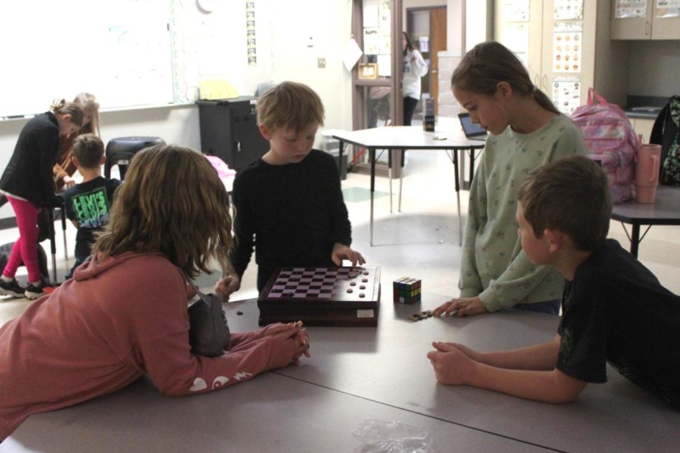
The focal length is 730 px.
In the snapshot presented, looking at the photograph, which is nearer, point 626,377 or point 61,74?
point 626,377

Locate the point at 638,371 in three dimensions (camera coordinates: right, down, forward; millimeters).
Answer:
(559, 271, 1365)

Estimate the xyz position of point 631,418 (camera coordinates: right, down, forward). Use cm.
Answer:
(52, 34, 130)

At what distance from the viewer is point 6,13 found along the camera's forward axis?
550cm

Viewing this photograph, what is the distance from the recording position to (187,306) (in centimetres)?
142

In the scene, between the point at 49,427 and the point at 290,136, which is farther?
the point at 290,136

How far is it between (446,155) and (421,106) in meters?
2.99

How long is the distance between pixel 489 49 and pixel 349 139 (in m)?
3.41

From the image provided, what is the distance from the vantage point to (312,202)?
217 cm

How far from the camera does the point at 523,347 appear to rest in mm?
1563

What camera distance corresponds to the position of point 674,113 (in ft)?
10.9

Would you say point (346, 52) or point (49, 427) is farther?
point (346, 52)

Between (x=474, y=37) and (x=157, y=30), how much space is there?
282 cm

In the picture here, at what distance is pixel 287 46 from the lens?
7363 mm

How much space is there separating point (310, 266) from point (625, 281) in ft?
3.07

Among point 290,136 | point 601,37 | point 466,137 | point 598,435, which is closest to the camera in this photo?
point 598,435

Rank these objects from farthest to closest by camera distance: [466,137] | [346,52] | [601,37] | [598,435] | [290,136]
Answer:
[346,52], [601,37], [466,137], [290,136], [598,435]

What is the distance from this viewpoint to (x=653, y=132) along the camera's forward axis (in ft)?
11.4

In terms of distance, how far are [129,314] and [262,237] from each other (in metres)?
0.89

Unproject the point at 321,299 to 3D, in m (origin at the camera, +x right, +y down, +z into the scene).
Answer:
(-0.04, 0.17, 1.71)

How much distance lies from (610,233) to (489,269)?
12.2 ft

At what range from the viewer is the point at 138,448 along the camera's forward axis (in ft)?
4.06

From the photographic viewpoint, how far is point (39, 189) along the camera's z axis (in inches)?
159
